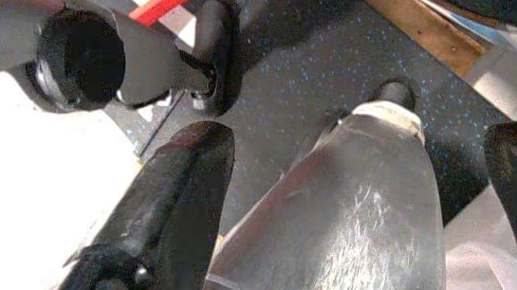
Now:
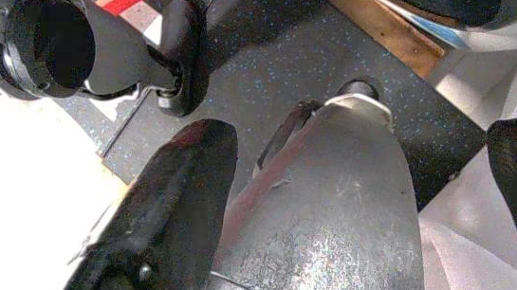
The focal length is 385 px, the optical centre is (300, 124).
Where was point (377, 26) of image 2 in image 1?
[413, 24]
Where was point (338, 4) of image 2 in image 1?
[372, 2]
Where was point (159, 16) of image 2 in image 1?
[194, 18]
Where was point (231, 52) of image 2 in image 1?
[265, 53]
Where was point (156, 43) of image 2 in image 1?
[191, 45]
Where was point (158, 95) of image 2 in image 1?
[193, 96]
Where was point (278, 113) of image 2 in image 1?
[311, 114]
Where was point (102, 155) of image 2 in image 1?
[139, 155]
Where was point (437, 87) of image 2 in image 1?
[476, 87]
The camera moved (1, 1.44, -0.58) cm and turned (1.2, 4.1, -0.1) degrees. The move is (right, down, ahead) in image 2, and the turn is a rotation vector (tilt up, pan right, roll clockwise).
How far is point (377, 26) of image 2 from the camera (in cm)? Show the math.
Same point in image 1: (413, 24)
Lens distortion: small
Without the rotation = (413, 24) rotated by (-1.2, -4.1, 0.1) degrees = (383, 34)
Disparity in y = 34 - 26 = 8 px, too small to triangulate
Estimated depth: about 62.9 cm
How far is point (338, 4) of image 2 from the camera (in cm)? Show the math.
Same point in image 1: (372, 2)
Lens distortion: small
Without the rotation = (372, 2) rotated by (-1.2, -4.1, 0.1) degrees = (344, 12)
Disparity in y = 12 - 4 = 8 px, too small to triangulate
Estimated depth: about 62.6 cm
